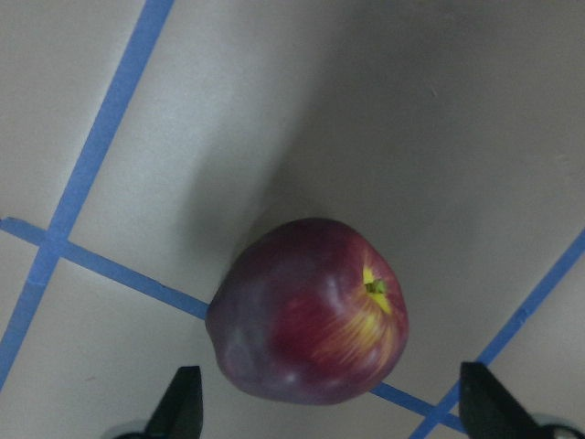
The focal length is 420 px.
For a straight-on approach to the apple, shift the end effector 0.8 cm to the left and 2.0 cm up.
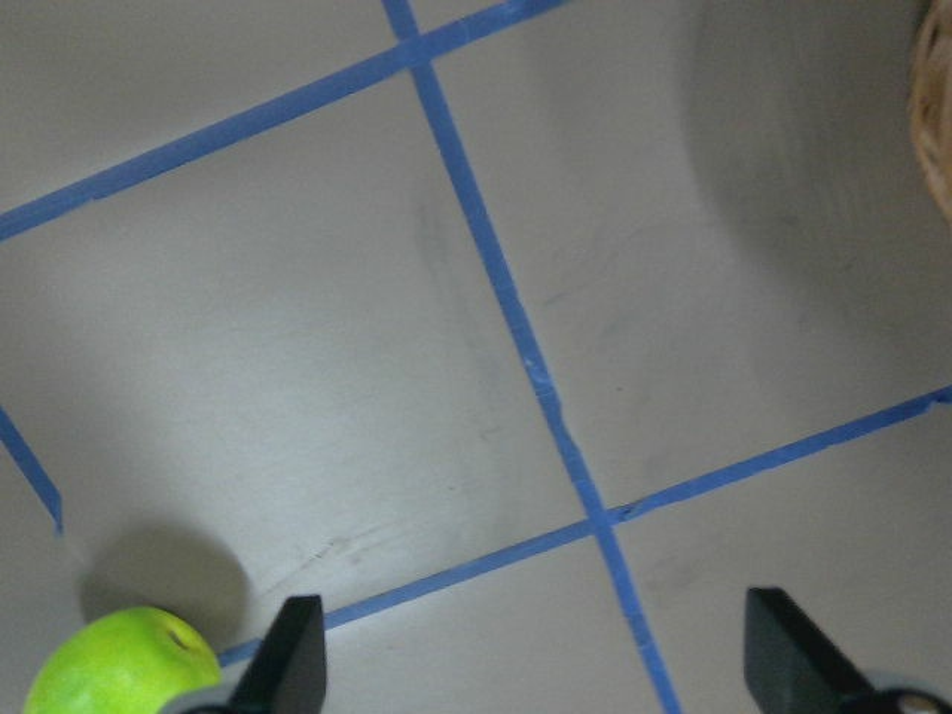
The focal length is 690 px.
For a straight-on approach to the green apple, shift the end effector 16.5 cm to the left and 9.3 cm down.
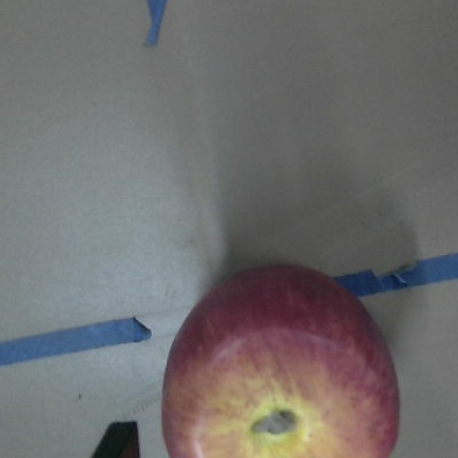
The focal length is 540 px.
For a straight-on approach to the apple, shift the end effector 0.6 cm to the left and 1.8 cm up.
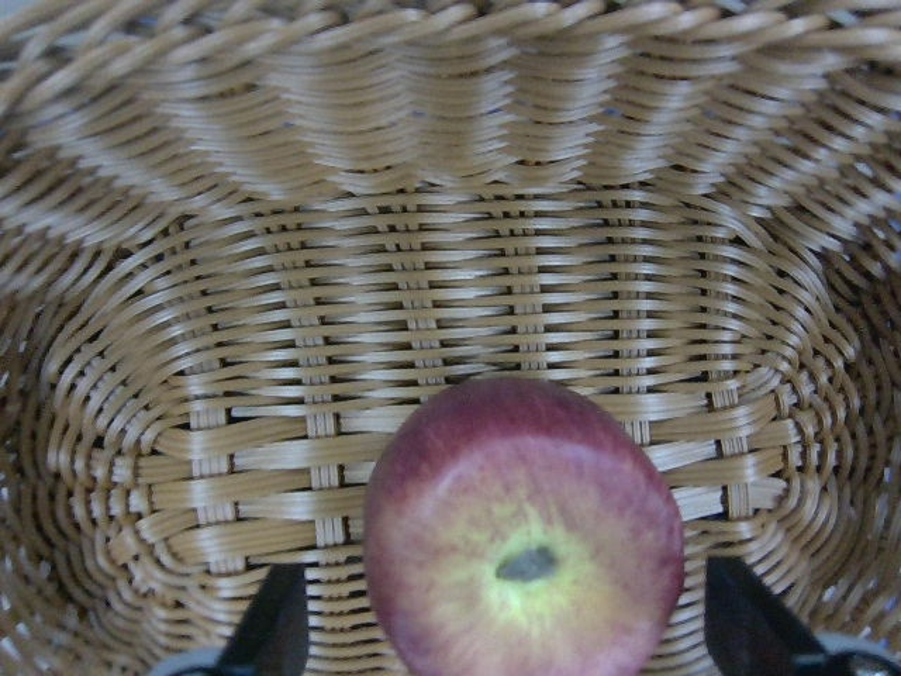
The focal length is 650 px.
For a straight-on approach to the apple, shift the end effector 0.2 cm to the right and 1.8 cm up.
